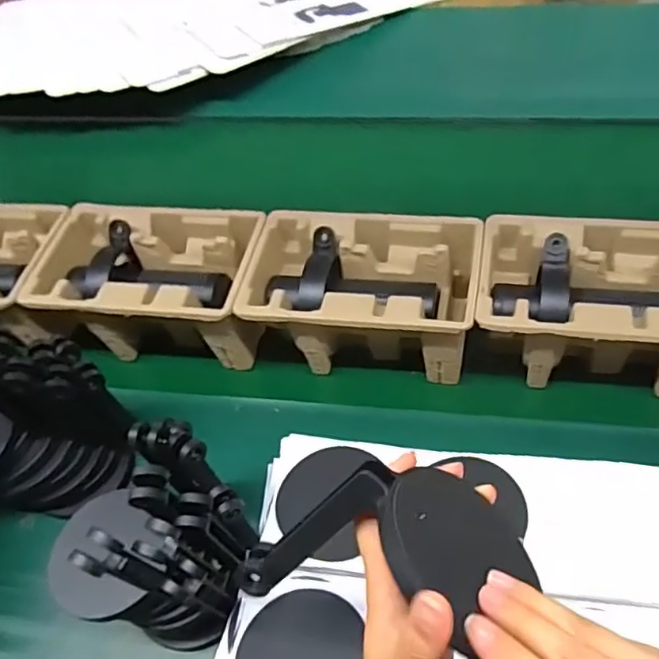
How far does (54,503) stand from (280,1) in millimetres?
928

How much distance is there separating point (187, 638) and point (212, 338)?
0.935 ft

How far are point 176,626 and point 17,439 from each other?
223mm

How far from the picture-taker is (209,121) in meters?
1.032

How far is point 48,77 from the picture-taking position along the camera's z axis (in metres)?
0.997

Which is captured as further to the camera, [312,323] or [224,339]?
[224,339]

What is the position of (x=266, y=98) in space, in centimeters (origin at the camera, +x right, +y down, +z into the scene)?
(-9.6, -36.7, 103.5)

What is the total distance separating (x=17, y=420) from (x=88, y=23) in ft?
2.525

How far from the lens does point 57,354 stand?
1.739 feet

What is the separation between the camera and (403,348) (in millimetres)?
623

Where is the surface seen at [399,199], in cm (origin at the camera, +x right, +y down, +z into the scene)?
(14.1, -24.3, 117.7)

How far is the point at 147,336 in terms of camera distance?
0.678 m

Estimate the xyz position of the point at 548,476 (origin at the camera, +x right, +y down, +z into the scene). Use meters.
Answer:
(0.175, 0.118, 0.438)

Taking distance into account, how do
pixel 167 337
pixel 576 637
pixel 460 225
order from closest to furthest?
pixel 576 637 < pixel 460 225 < pixel 167 337

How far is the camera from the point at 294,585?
1.379 feet

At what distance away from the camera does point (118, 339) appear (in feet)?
2.196

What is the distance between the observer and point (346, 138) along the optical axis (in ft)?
3.638

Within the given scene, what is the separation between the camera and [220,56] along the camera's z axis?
0.990 meters

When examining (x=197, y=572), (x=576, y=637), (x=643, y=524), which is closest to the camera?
(x=576, y=637)

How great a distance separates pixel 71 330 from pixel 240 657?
0.459 metres

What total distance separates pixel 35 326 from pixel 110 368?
85 millimetres

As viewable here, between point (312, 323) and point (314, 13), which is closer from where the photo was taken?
point (312, 323)

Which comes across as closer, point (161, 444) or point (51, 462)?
point (161, 444)
